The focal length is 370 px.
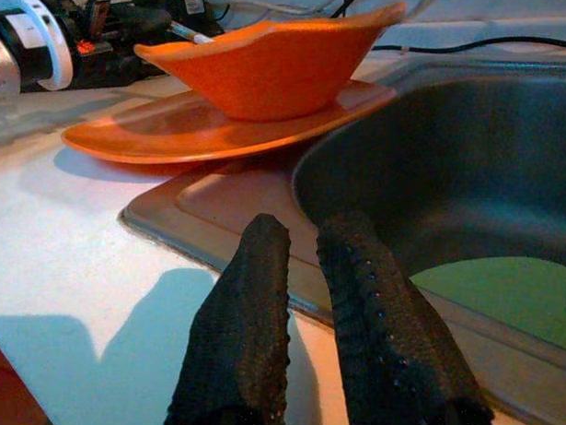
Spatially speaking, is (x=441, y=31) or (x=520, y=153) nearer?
(x=520, y=153)

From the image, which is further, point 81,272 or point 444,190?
point 444,190

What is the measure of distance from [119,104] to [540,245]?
0.48 meters

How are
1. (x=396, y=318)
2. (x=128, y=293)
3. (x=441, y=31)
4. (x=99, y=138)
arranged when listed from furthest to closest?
(x=441, y=31) > (x=99, y=138) > (x=128, y=293) > (x=396, y=318)

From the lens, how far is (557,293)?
0.33m

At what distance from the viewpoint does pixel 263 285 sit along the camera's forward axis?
0.228ft

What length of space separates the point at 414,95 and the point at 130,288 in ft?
1.07

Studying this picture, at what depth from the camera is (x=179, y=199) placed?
191 millimetres

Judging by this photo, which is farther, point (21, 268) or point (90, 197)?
point (90, 197)

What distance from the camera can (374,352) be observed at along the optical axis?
0.06 meters

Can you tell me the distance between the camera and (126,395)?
10.8 cm

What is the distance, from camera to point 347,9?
52.9 cm

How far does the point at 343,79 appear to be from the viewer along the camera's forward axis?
242 millimetres

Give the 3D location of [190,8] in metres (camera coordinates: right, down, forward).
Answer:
(-0.167, -0.364, 0.646)

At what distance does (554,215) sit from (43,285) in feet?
1.50

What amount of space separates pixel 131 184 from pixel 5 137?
21.7 centimetres

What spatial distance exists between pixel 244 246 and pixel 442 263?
34.8 cm

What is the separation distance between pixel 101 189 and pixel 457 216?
37.0 cm

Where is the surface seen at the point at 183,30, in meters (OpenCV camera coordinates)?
(-0.090, -0.163, 0.326)

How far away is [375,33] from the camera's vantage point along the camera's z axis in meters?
0.22

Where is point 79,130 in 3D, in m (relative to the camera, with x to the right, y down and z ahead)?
(-0.149, -0.060, 0.266)

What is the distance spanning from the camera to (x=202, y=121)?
27.9 cm

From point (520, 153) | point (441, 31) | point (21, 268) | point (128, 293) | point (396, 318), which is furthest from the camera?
point (441, 31)
